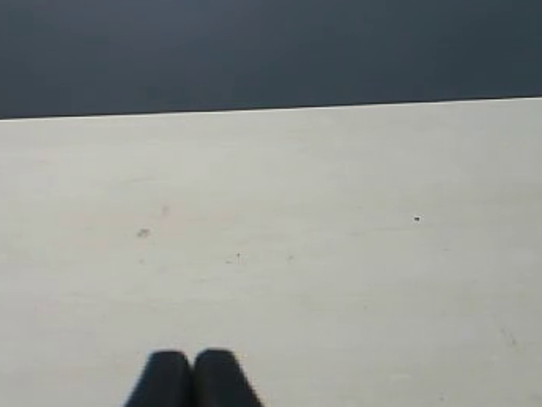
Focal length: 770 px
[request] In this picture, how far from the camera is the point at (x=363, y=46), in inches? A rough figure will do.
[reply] ~42 in
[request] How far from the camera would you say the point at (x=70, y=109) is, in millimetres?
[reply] ~1075 mm
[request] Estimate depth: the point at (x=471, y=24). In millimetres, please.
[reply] ~1070 mm
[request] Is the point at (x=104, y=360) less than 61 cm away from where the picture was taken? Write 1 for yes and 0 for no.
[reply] 1
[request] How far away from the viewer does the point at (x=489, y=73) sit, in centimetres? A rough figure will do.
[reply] ~111 cm
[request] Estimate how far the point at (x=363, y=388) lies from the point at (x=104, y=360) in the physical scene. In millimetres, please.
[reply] ~136 mm
